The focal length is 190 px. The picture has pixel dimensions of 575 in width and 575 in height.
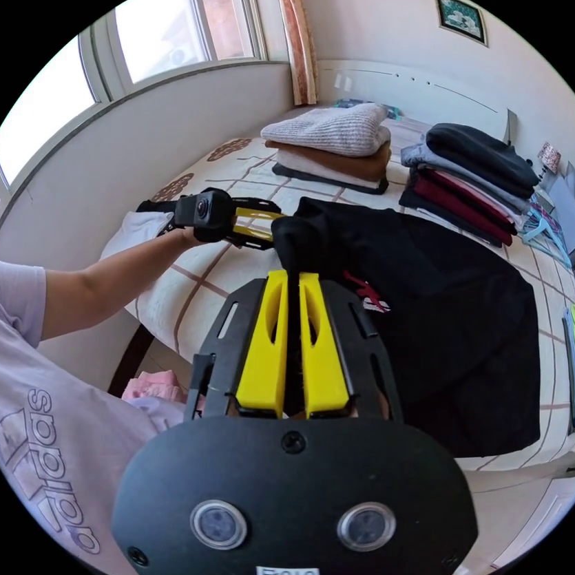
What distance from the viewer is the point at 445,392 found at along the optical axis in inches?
8.49

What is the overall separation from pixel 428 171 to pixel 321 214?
0.32m

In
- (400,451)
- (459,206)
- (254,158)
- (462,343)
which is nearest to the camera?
(400,451)

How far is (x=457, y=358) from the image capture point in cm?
23.3

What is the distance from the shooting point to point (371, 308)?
0.33m

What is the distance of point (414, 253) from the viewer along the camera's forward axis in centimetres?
36.8

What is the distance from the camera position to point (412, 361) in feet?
0.83

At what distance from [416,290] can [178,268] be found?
0.55 m

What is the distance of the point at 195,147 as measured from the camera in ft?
2.85

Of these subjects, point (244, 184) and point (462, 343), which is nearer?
point (462, 343)

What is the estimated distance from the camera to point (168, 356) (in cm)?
101.8

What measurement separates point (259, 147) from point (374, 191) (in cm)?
66.6

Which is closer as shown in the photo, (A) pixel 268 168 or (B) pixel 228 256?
(B) pixel 228 256

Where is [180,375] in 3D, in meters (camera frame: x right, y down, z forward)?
(-0.622, 0.491, 0.946)

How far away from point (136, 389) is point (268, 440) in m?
0.63

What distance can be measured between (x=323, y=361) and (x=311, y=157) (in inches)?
24.04

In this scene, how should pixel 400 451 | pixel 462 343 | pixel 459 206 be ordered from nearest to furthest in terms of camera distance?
pixel 400 451 < pixel 462 343 < pixel 459 206

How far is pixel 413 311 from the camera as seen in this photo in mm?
291

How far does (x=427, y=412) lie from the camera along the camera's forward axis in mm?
211

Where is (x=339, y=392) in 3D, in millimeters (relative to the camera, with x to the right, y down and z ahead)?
(18, 36, 59)

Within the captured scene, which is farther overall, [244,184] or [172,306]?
[244,184]

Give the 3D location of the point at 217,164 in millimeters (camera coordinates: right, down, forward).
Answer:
(-336, -586, 797)

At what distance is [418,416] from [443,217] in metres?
0.52
